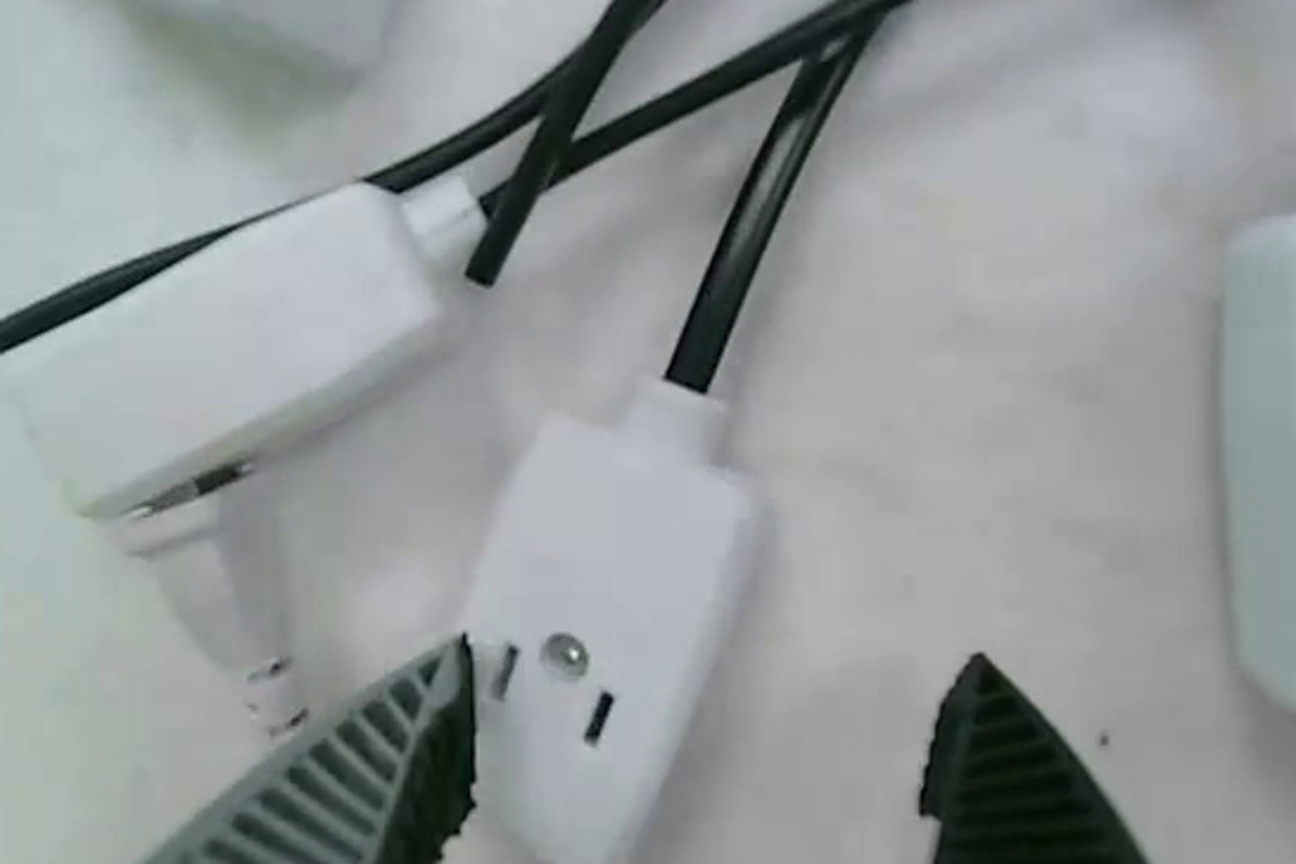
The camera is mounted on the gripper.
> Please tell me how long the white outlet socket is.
54 millimetres.
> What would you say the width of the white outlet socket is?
29 millimetres.
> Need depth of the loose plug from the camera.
118 millimetres.
